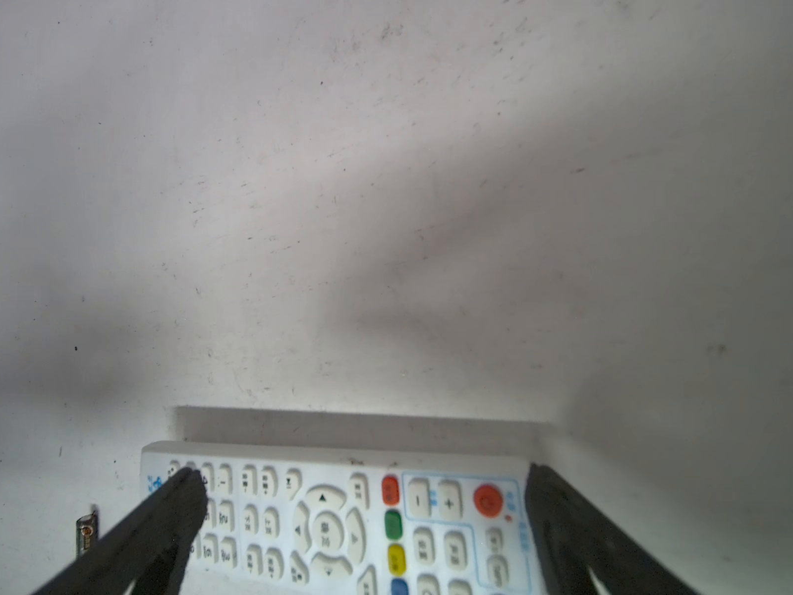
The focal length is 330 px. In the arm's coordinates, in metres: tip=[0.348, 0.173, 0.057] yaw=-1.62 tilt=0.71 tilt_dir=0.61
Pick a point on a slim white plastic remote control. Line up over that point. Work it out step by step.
Slim white plastic remote control: at (325, 521)
Where the gripper would land: (415, 433)
Offset right in the image ≈ -0.031 m
Offset up in the image ≈ -0.031 m
Image right, in the arm's axes = (cos(yaw), sin(yaw)) = (cos(-1.62), sin(-1.62)) = (-0.049, -0.999)
Image up, in the arm's axes = (-sin(yaw), cos(yaw)) = (0.999, -0.049)
Move = offset right · image right + offset up · image up = -0.031 · (-0.049, -0.999) + (-0.031) · (0.999, -0.049) = (-0.029, 0.032) m
Goal = tip + move = (0.348, 0.173) + (-0.029, 0.032) = (0.319, 0.205) m
Length of the move = √((-0.029)² + 0.032²) = 0.043 m
Lined up to begin with (within 0.02 m)? 0.043 ≥ 0.02, so no
